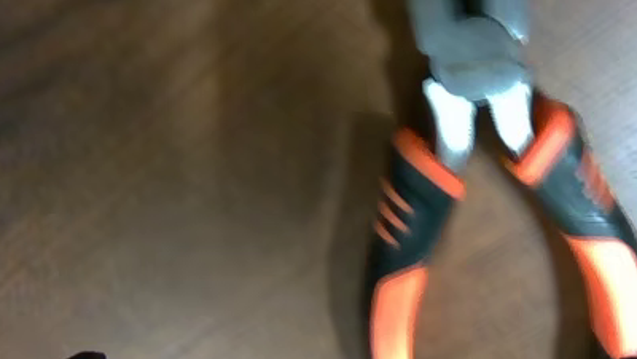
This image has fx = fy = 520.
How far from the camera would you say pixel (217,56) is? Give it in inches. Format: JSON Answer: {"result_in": 4.8}
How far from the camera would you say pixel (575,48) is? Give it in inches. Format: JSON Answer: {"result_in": 4.4}
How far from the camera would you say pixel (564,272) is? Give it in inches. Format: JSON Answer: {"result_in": 5.2}
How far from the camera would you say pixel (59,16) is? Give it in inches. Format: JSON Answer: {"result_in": 4.8}
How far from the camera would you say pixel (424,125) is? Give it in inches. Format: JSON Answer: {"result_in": 4.8}
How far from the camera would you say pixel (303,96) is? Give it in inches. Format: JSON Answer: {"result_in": 4.8}
